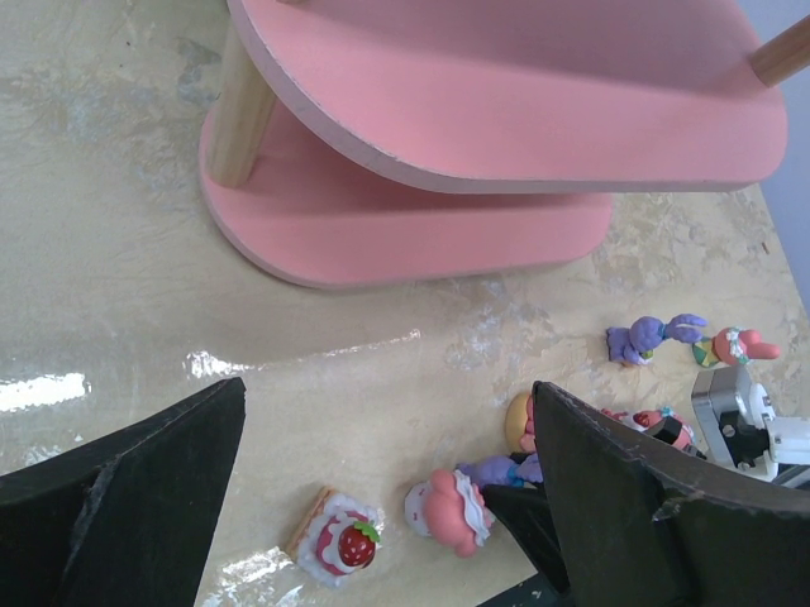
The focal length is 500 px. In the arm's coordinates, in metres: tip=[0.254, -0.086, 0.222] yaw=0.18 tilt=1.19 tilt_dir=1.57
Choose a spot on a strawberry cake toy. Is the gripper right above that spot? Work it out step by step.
Strawberry cake toy: pixel (333, 544)
Where the gripper would land: (263, 429)
Gap right in the picture ≈ 0.037 m
Gap up in the picture ≈ -0.067 m
Picture right, in the arm's axes = (cos(yaw), sin(yaw)) = (cos(0.18), sin(0.18)) = (0.984, 0.179)
Picture up, in the arm's axes = (-sin(yaw), cos(yaw)) = (-0.179, 0.984)
Move = gap right · picture right + gap up · picture up = 0.037 · (0.984, 0.179) + (-0.067) · (-0.179, 0.984) = (0.048, -0.059) m
Target = tip + move = (0.254, -0.086) + (0.048, -0.059) = (0.302, -0.145) m
Length of the move = √(0.048² + (-0.059)²) = 0.076 m
Lined up (within 0.02 m)? 0.076 ≥ 0.02, so no
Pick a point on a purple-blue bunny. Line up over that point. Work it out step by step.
Purple-blue bunny: pixel (630, 347)
Where the gripper would land: (263, 429)
Gap right in the picture ≈ 0.336 m
Gap up in the picture ≈ 0.087 m
Picture right, in the arm's axes = (cos(yaw), sin(yaw)) = (cos(0.18), sin(0.18)) = (0.984, 0.179)
Picture up, in the arm's axes = (-sin(yaw), cos(yaw)) = (-0.179, 0.984)
Move = gap right · picture right + gap up · picture up = 0.336 · (0.984, 0.179) + 0.087 · (-0.179, 0.984) = (0.315, 0.146) m
Target = tip + move = (0.254, -0.086) + (0.315, 0.146) = (0.569, 0.060) m
Length of the move = √(0.315² + 0.146²) = 0.347 m
Lined up before moving (within 0.02 m)? 0.347 ≥ 0.02, so no
